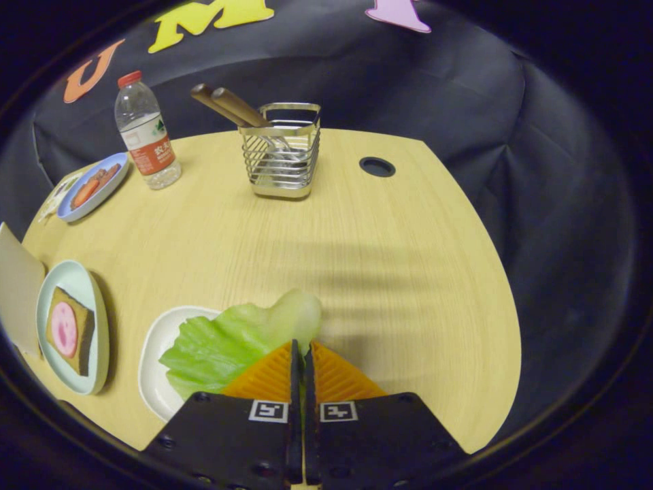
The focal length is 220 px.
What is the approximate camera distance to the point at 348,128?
0.51 m

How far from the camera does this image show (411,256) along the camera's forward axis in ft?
0.72

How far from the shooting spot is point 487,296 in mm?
193

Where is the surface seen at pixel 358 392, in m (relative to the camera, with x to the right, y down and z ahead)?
(0.016, 0.076, 0.077)

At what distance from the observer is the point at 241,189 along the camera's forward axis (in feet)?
0.86

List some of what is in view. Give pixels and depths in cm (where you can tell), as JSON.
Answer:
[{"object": "white tray", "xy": [157, 354], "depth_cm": 11.9}, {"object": "green lettuce leaf", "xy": [226, 344]}, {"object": "blue plate", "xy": [94, 185]}, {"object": "pale green plate", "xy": [90, 286]}, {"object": "wire metal holder", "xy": [281, 160]}, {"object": "wooden table", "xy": [383, 272], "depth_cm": 20.3}]

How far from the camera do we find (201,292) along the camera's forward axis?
6.70 inches

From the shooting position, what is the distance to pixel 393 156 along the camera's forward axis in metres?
0.34

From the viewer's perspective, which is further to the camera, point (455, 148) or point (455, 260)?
point (455, 148)

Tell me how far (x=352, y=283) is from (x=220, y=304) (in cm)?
11.8

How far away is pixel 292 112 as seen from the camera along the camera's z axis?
45.5 cm

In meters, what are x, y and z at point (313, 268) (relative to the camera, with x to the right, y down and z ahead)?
(-0.011, 0.025, 0.199)

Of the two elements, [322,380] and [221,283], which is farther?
[221,283]

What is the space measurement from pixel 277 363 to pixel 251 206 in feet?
0.66

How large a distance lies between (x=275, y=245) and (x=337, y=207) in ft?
0.29

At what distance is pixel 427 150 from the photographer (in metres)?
0.37

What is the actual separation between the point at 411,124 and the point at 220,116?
0.52 meters

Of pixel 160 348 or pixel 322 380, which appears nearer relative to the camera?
pixel 322 380
